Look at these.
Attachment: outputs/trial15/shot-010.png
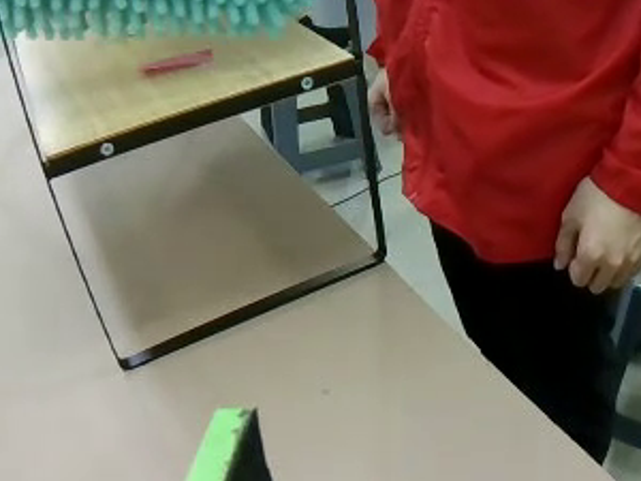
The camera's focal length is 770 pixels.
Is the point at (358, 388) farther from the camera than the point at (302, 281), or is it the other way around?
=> The point at (302, 281).
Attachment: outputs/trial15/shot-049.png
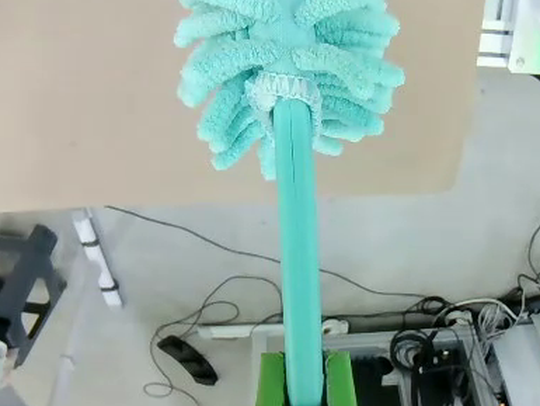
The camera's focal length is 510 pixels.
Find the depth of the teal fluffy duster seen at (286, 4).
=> About 13 centimetres.
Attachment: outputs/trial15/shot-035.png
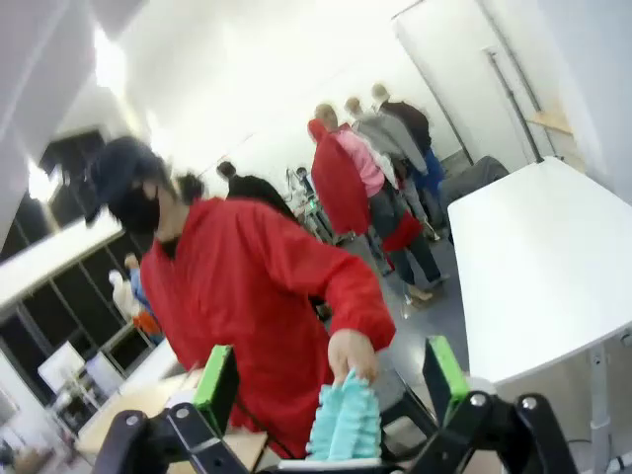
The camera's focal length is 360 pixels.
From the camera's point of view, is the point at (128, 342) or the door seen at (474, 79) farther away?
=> The point at (128, 342).
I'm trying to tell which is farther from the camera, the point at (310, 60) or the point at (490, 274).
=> The point at (310, 60).
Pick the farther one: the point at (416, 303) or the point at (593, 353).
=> The point at (416, 303).
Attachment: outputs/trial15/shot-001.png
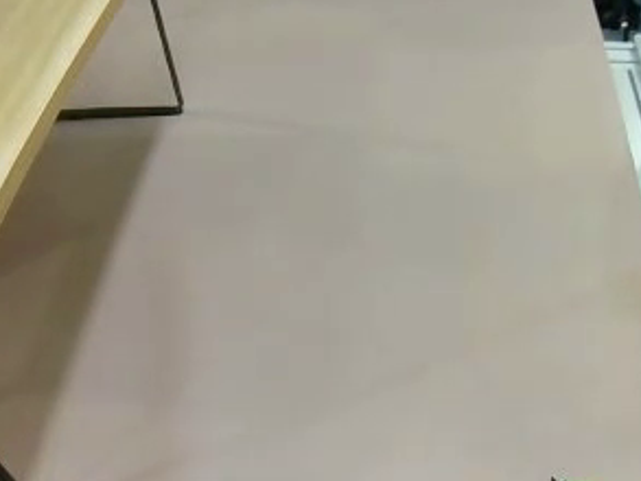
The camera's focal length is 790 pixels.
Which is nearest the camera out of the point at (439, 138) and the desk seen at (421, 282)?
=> The desk seen at (421, 282).
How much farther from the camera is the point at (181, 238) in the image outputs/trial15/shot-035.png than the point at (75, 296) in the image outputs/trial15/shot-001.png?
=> 23 centimetres.
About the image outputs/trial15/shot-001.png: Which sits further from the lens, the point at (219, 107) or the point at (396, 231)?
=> The point at (219, 107).
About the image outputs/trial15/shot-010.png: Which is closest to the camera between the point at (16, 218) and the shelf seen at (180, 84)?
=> The shelf seen at (180, 84).
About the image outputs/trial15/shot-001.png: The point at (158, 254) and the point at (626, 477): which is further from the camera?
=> The point at (158, 254).
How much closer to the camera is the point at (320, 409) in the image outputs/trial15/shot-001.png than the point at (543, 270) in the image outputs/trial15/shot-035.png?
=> 31 centimetres.
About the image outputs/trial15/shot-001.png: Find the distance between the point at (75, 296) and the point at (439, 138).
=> About 32 centimetres.
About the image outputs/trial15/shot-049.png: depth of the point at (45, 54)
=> About 41 centimetres.
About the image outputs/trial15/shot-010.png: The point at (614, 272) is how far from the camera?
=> About 60 centimetres.
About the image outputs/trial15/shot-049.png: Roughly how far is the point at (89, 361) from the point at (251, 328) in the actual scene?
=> About 83 centimetres.
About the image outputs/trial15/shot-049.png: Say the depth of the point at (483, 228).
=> About 165 centimetres.
